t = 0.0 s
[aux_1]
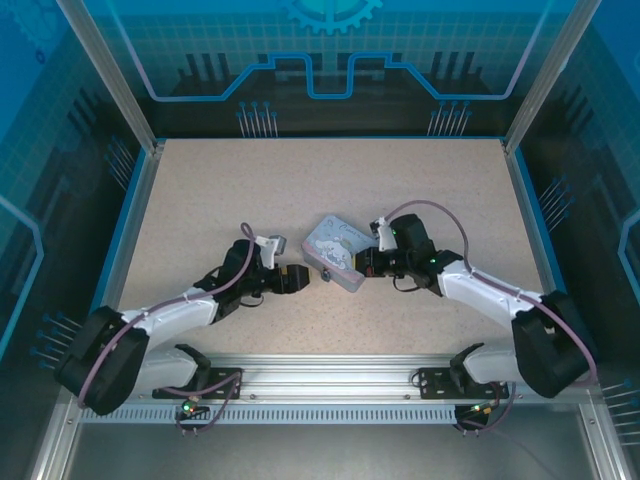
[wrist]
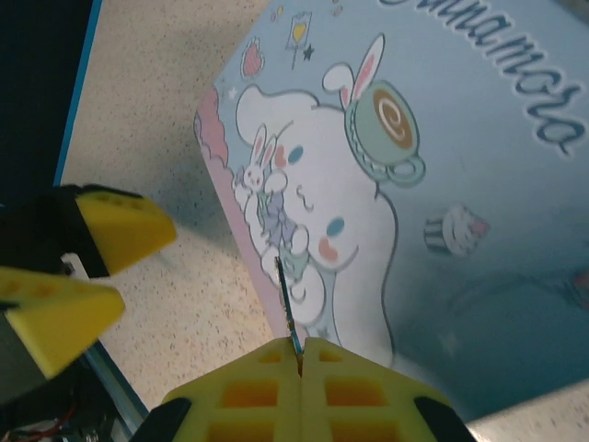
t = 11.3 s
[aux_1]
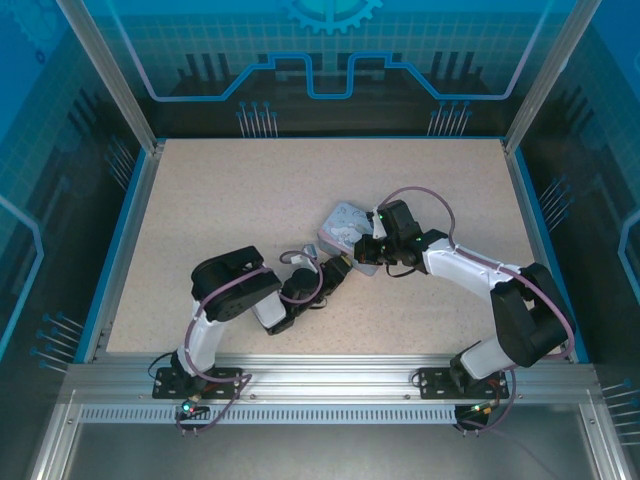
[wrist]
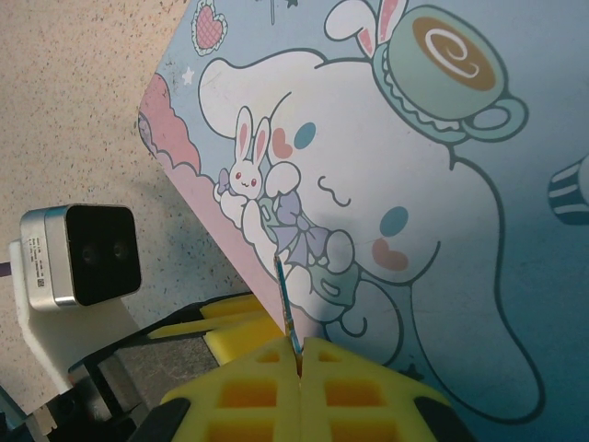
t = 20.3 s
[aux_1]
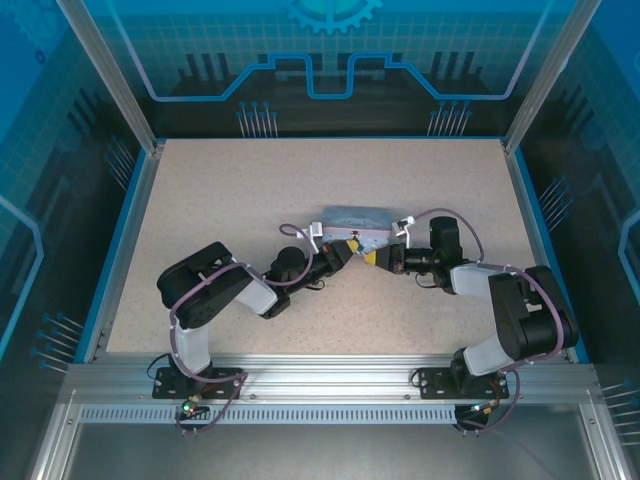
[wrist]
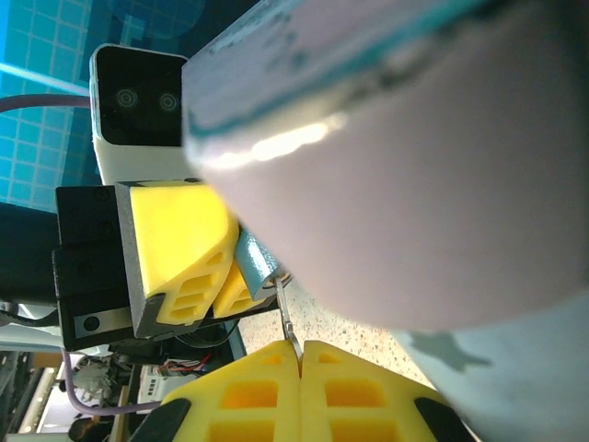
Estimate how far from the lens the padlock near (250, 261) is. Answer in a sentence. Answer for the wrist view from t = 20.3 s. The depth of the padlock near (250, 261) is 0.097 meters.
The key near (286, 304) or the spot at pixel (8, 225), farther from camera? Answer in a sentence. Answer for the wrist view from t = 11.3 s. Out of the key near (286, 304) and the spot at pixel (8, 225), the one further from the camera is the spot at pixel (8, 225).
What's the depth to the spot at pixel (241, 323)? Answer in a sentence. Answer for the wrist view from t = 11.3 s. Relative to the camera, the spot at pixel (241, 323) sits at a depth of 0.119 meters.
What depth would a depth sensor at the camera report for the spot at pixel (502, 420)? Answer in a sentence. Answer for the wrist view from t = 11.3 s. Seen from the camera, the spot at pixel (502, 420) lies at a depth of 0.071 meters.
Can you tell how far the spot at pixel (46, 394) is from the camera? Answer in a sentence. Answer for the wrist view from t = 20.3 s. Measured from the camera, the spot at pixel (46, 394) is 3.166 meters away.
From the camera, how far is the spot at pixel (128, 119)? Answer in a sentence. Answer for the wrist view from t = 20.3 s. The distance from the camera to the spot at pixel (128, 119) is 0.160 meters.
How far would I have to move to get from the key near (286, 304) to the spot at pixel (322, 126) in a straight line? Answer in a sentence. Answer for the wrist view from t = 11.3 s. distance from the key near (286, 304) to the spot at pixel (322, 126) is roughly 0.048 meters
